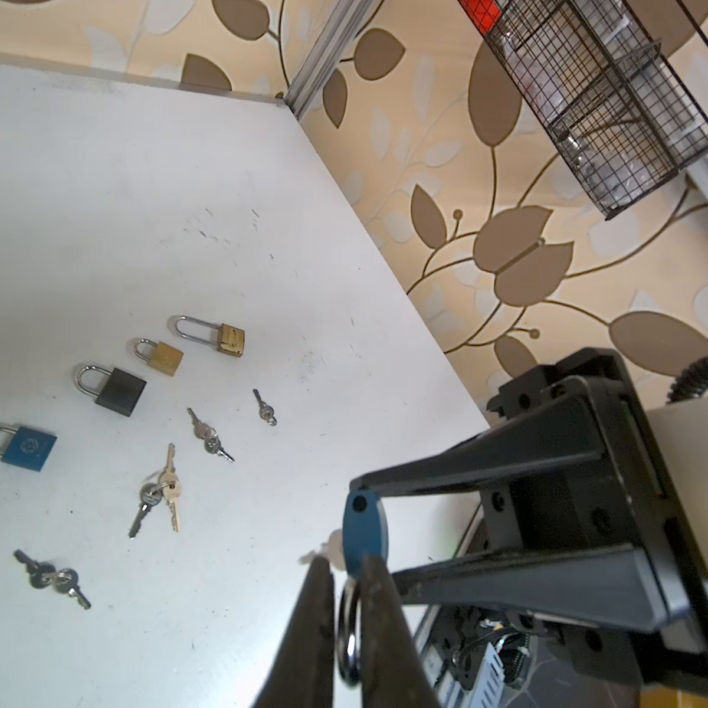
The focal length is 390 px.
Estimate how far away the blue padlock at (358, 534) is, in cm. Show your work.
Physical size ≈ 1.3 cm
Opposite edges: (342, 534), (387, 534)
Size in pixels = 387 − 342 = 45 px
Depth = focal length × physical size ÷ size in pixels = 390 × 1.3 ÷ 45 = 11.3 cm
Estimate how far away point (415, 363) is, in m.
0.631
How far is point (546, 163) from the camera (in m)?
0.586
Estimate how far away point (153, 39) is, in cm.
51.3
